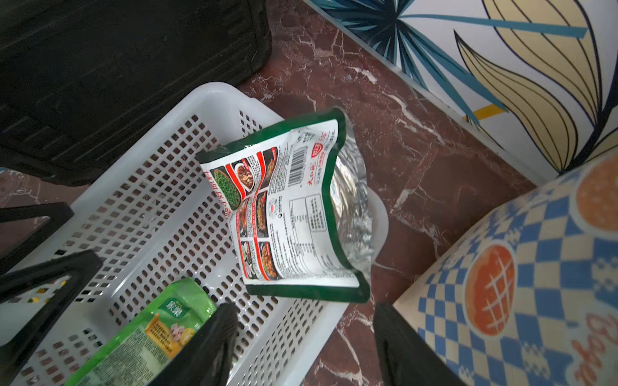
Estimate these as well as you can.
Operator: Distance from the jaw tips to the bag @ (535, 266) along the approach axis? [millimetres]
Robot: approximately 20 millimetres
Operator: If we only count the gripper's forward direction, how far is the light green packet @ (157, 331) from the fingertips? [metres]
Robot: approximately 0.090 metres
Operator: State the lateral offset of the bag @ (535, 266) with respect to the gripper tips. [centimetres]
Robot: right: 11.7 centimetres
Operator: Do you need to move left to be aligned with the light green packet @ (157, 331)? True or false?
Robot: true
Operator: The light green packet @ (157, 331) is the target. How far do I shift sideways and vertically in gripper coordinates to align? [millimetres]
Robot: left: 169 millimetres / down: 159 millimetres
